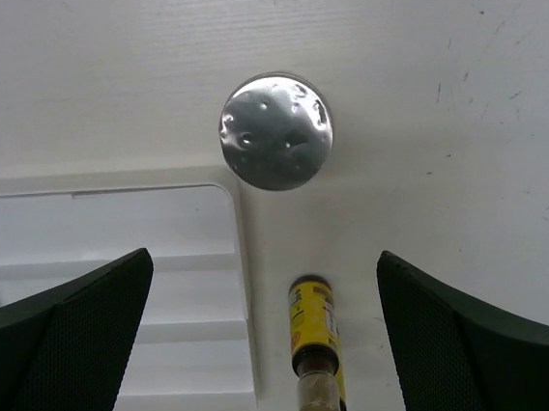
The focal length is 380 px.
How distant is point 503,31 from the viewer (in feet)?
0.972

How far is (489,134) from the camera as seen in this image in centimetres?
32.4

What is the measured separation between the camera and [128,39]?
0.310m

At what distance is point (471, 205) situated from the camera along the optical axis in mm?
346

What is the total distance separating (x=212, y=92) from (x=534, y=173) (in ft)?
0.963

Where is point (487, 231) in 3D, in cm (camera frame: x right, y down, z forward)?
(20.3, 2.4, 35.4)

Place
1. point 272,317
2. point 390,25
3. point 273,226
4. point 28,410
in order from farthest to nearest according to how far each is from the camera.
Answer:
1. point 272,317
2. point 273,226
3. point 390,25
4. point 28,410

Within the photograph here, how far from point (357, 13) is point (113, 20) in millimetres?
194

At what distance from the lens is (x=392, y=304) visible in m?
0.127

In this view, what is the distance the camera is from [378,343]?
15.89 inches

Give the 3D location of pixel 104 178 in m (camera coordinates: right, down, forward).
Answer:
(-0.150, -0.024, 0.336)

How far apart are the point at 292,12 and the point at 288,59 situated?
35 millimetres

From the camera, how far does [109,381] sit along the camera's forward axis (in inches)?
4.44

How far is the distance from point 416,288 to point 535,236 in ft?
1.065

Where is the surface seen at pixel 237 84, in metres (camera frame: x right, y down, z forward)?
(-0.031, -0.101, 0.319)

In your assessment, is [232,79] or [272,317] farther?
[272,317]

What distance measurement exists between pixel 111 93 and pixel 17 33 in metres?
0.084

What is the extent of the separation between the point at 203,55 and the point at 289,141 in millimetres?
171

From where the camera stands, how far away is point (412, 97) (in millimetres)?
316

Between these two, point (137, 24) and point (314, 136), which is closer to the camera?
point (314, 136)

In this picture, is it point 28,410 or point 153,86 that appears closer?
point 28,410

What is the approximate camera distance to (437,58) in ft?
1.001

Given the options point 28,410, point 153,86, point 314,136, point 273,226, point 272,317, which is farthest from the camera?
point 272,317
